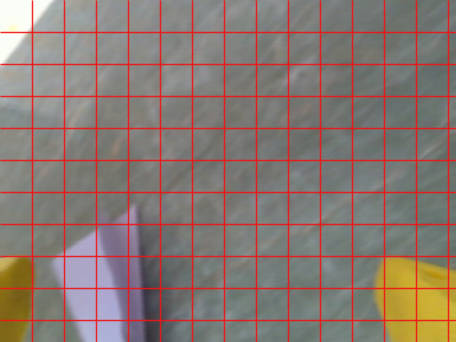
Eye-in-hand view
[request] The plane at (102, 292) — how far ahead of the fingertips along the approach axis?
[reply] Approximately 5.8 inches.
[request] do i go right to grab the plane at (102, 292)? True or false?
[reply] False.
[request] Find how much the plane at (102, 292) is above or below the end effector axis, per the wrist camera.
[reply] Down 7.1 inches.
